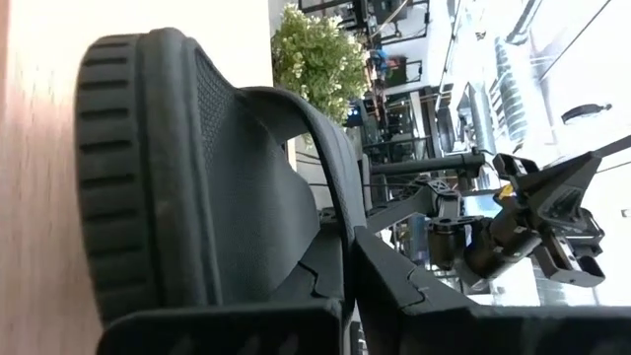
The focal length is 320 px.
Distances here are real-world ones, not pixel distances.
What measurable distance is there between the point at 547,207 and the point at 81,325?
1.343 feet

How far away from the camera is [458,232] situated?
1.545 ft

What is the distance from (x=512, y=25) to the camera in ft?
13.57

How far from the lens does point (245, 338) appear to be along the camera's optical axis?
1.39 inches

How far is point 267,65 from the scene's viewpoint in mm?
271

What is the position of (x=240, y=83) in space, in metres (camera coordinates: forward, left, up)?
(0.220, 0.054, 0.067)

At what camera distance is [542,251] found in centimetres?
33.4

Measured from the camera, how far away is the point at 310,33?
428mm

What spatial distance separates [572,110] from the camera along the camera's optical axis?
3251 mm

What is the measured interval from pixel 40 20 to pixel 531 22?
5.21 metres

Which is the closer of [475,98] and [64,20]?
[64,20]

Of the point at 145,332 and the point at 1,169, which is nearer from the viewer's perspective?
the point at 145,332

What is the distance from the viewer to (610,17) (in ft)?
10.08

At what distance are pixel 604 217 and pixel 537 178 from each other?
12.767 ft

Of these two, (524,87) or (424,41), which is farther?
(424,41)

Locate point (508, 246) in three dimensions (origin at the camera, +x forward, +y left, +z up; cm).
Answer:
(39.3, -23.6, -8.1)

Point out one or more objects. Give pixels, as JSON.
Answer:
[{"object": "strap", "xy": [341, 170]}]

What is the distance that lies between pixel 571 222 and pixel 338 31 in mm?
367
